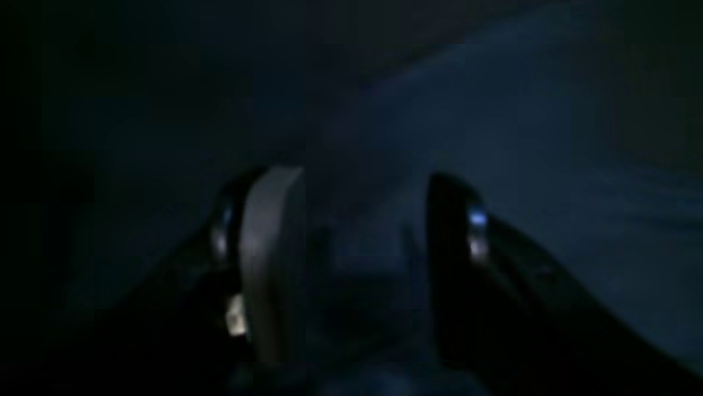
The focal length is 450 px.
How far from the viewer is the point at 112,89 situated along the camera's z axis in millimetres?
225

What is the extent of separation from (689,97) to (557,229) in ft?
0.242

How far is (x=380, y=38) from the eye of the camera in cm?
20.5

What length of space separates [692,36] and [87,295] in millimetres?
300

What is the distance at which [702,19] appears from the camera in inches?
7.26

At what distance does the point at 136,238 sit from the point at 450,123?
16.1cm

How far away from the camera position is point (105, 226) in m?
0.229

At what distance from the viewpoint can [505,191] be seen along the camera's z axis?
0.198 m

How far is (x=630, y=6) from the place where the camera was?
0.188 meters

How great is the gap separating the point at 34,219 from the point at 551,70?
0.258 m

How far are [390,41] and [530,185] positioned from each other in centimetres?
8.8

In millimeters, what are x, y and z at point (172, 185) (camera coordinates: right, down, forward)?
(-87, -6, 222)

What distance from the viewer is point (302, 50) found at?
0.691ft

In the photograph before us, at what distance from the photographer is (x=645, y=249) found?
19.1 centimetres

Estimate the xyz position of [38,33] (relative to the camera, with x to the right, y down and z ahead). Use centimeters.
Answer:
(-15.3, -7.9, 23.0)

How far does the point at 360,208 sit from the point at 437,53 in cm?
7.5

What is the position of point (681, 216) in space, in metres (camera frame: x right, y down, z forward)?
(0.139, 0.008, 0.188)

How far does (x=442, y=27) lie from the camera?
0.660ft
